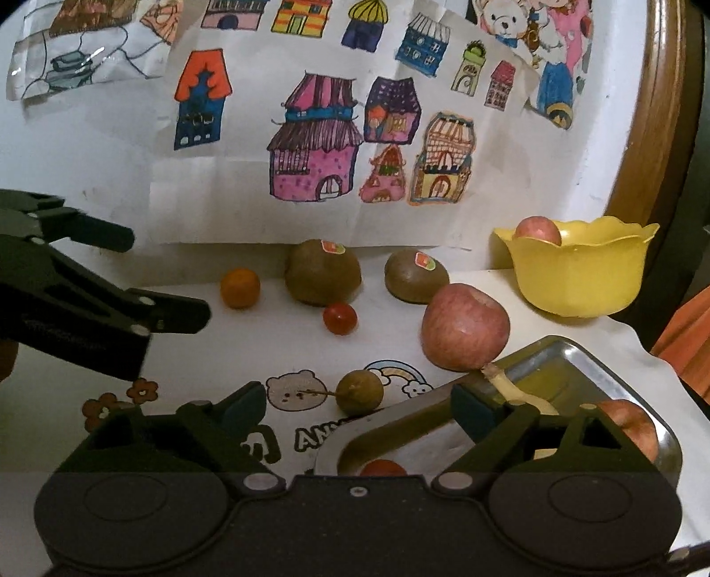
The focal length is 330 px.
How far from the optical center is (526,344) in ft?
1.00

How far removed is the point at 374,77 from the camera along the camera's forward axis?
0.23m

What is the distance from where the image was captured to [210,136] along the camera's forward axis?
211mm

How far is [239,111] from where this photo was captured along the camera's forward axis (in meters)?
0.21

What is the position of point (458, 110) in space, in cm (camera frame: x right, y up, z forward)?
(10.2, 19.8, 28.4)

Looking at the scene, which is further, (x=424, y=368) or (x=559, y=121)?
(x=559, y=121)

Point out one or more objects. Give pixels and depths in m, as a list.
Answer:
- yellow bowl (576,275): 0.284 m
- metal tray (590,367): 0.272 m
- small brownish-green fruit (360,393): 0.188 m
- big red apple (465,332): 0.221 m
- printed cloth (275,351): 0.227 m

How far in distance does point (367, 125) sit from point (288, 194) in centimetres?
9.0

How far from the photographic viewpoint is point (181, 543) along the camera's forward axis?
35 mm

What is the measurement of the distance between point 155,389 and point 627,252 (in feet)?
1.35

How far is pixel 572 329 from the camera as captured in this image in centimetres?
35.0

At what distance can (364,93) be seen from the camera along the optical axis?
0.24 m

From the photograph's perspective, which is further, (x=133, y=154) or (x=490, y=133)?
(x=490, y=133)

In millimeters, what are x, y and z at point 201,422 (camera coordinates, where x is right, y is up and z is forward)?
(-41, -31, 77)

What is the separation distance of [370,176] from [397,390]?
0.18 m

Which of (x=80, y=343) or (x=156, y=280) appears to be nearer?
(x=80, y=343)

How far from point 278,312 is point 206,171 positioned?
0.419 feet

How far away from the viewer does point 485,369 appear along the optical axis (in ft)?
0.74
